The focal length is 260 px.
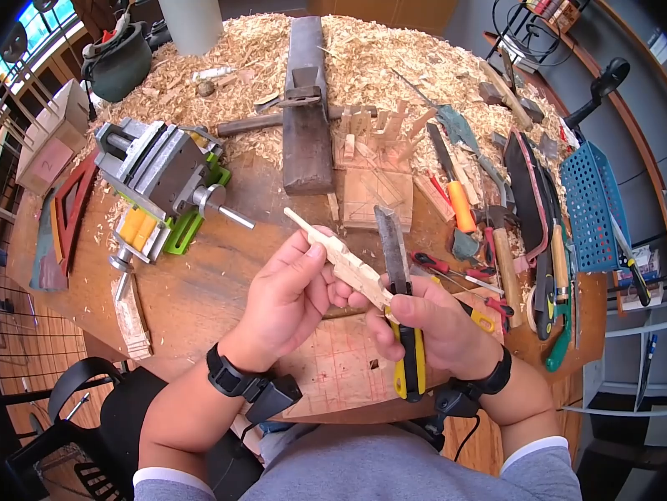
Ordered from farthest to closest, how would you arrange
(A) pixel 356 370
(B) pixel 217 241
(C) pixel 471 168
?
(C) pixel 471 168 > (B) pixel 217 241 > (A) pixel 356 370

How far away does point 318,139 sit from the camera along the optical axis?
0.297 metres

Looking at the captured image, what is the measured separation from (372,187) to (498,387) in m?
0.287

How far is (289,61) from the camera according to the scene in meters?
0.332

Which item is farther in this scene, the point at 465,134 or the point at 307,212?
the point at 465,134

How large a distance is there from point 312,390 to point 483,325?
9.52 inches

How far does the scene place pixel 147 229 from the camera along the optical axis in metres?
0.254

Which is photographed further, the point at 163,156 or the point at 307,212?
the point at 307,212

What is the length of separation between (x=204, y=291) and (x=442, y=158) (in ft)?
1.277

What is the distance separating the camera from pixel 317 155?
296 mm

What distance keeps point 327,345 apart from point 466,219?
24.8cm

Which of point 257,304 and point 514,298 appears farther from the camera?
point 514,298

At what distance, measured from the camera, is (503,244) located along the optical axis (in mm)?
322

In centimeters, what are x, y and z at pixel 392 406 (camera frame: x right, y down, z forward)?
(7.4, 19.7, 27.5)

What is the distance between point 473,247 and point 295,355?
271 mm

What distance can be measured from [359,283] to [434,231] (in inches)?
7.22

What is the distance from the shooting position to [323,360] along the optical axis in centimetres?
27.7

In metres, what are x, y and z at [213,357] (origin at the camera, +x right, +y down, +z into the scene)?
(-0.120, 0.106, 0.219)

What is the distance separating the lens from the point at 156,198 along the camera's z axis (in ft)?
0.672

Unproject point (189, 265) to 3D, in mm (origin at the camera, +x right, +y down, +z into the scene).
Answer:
(-187, 19, 297)

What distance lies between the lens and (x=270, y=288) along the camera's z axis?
0.201 m

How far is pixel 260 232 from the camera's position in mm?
314

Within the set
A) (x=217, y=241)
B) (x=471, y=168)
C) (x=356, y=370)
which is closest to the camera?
(x=356, y=370)
